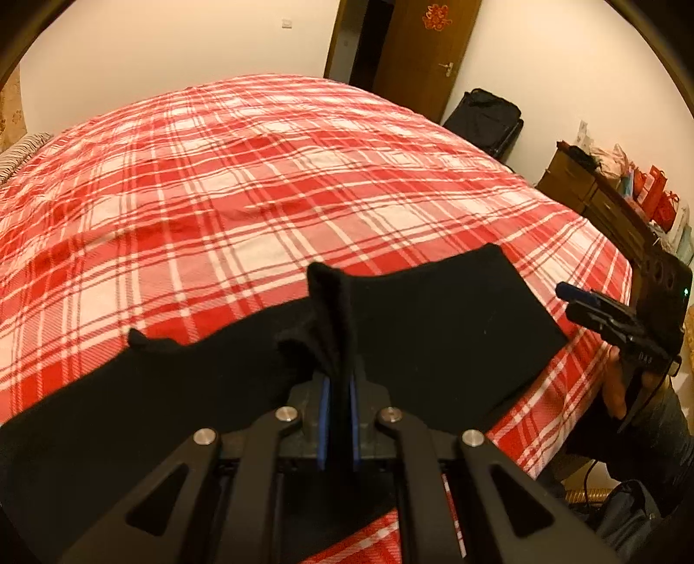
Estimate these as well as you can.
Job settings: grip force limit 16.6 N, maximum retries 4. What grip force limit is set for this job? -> 16.6 N
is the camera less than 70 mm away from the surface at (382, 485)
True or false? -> False
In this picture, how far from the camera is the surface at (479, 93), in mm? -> 1566
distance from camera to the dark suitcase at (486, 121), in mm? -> 1588
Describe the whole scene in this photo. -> A gripper holds up part of a black piece of fabric lying on a bed with a red and white plaid cover. At the right, a hand holds another dark gripper-like device. Behind the bed are a brown door, a black suitcase and a wooden cabinet with assorted items on top.
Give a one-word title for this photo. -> Bedroom
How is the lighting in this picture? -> The room is lit with a warm, fairly even indoor light.
